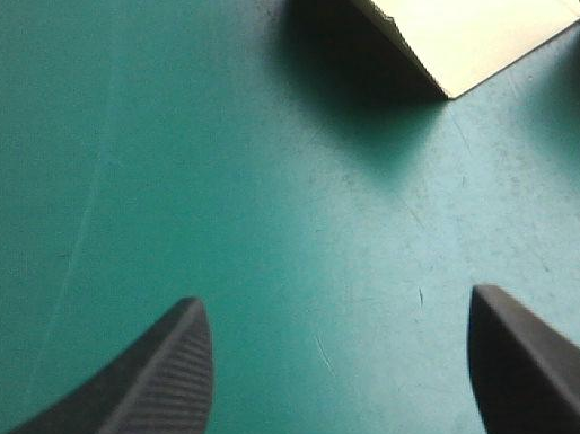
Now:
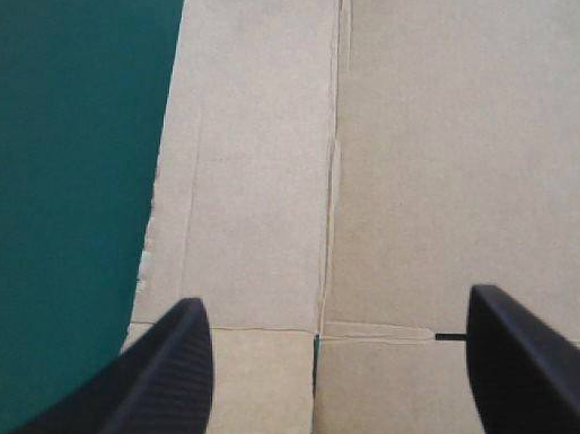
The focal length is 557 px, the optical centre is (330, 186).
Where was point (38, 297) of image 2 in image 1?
out of view
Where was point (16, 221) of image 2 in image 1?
out of view
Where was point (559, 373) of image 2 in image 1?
on the gripper
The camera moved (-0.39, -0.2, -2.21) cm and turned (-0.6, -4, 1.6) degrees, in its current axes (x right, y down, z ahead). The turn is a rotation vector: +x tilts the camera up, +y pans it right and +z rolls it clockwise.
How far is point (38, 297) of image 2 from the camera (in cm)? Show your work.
In image 1: out of view, so can't triangulate
Depth ≈ 33.0 cm
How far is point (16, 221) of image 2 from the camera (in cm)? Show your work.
In image 1: out of view, so can't triangulate
Depth ≈ 35.9 cm
